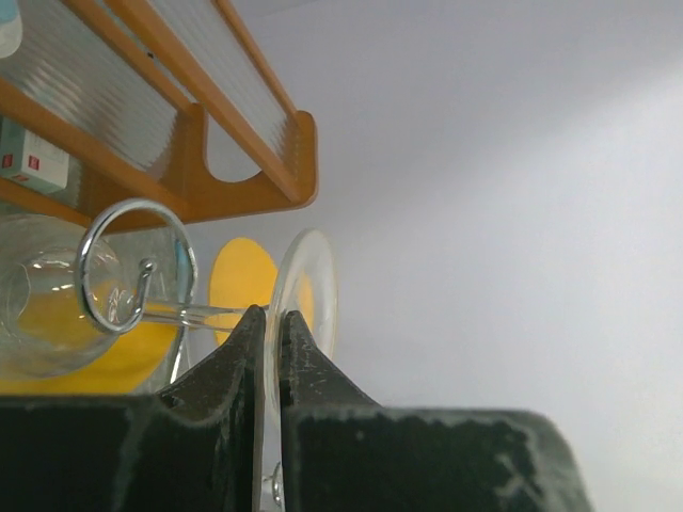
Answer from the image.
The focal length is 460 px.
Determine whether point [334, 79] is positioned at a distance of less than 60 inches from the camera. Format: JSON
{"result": true}

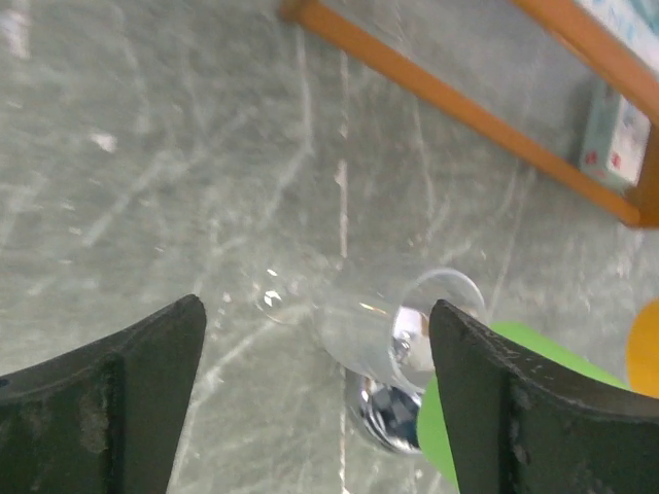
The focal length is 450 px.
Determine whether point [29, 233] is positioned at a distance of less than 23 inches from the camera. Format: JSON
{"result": true}

